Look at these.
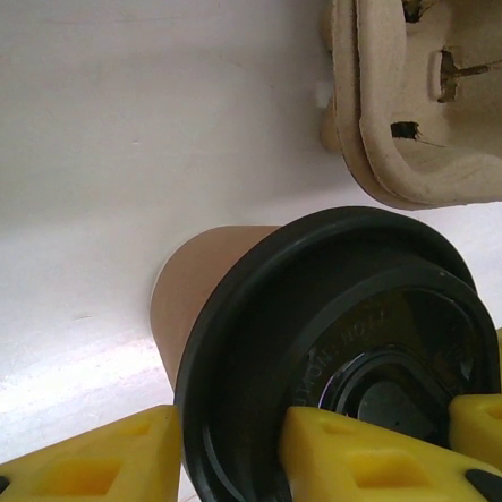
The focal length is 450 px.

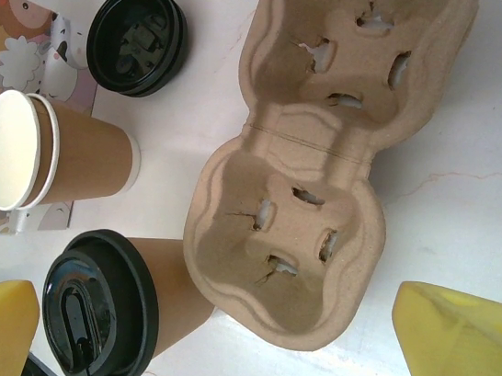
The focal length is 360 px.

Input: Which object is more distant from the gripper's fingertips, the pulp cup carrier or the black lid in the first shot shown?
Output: The pulp cup carrier
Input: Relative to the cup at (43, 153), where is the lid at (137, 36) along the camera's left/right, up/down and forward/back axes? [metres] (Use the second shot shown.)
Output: Right by 0.050m, up by 0.102m and forward by 0.064m
